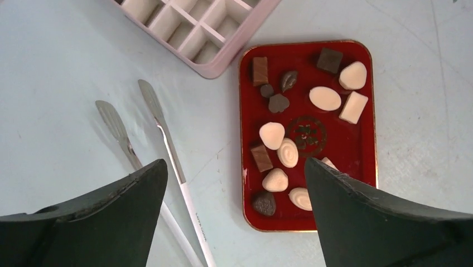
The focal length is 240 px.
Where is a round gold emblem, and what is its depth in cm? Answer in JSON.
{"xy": [306, 133], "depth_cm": 31.8}
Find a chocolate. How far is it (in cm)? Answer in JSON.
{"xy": [288, 152], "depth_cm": 30.6}
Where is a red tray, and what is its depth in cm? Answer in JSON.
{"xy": [357, 144], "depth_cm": 31.4}
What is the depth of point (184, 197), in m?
0.333
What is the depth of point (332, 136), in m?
0.316
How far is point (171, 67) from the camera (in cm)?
33.9
